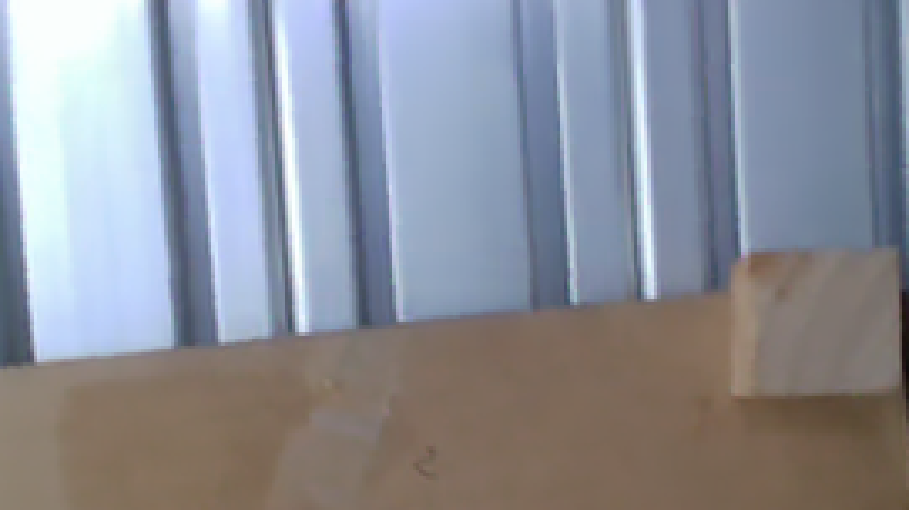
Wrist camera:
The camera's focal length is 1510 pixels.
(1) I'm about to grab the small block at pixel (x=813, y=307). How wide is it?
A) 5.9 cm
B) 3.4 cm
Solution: B
